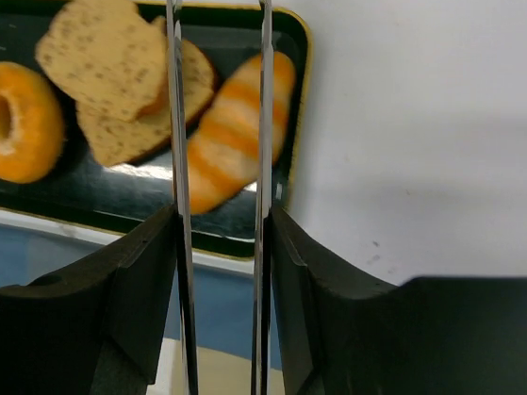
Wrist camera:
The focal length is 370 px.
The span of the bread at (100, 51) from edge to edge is 7 centimeters.
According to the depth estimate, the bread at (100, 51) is 26 centimeters from the camera.
